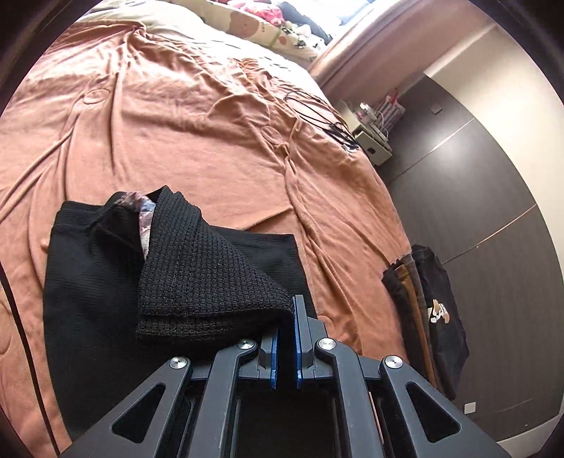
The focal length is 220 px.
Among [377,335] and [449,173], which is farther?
[449,173]

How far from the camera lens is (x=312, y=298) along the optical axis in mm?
282

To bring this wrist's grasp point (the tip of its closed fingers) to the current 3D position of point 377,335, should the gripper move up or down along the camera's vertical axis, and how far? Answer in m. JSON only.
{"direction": "down", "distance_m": 0.120}

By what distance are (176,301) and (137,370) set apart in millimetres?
102

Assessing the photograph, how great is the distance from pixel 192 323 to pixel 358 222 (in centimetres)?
44.1

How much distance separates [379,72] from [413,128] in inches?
19.83

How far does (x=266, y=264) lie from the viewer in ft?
0.84

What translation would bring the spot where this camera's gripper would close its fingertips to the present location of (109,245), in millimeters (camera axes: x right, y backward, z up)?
(-137, -1, 34)

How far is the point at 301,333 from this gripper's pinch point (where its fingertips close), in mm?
51

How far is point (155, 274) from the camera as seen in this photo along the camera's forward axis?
0.247 ft

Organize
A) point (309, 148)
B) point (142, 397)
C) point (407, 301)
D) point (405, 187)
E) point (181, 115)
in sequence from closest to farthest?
point (142, 397), point (181, 115), point (407, 301), point (309, 148), point (405, 187)

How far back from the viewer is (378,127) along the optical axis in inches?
49.40

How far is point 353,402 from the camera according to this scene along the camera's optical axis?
0.05 meters

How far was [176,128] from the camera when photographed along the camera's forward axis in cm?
29.0

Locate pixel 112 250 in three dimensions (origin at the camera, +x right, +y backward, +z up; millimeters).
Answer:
(-133, -131, -5)

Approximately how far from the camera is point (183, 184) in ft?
0.84

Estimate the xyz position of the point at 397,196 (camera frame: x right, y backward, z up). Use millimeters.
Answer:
(827, -1391, 347)

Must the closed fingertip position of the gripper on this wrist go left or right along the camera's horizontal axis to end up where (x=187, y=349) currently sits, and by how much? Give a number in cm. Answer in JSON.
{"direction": "left", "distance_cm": 3.5}

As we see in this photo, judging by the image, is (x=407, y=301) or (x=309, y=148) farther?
(x=309, y=148)

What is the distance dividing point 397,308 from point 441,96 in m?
1.71

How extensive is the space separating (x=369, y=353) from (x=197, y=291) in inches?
12.32

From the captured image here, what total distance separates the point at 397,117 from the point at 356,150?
3.940 ft

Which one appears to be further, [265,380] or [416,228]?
[416,228]

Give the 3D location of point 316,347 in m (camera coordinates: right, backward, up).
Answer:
(0.012, -0.073, -0.038)

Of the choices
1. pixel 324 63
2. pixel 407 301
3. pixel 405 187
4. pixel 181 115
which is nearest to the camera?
pixel 181 115

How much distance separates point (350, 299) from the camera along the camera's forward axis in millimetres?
323

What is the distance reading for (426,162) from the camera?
3.939 feet
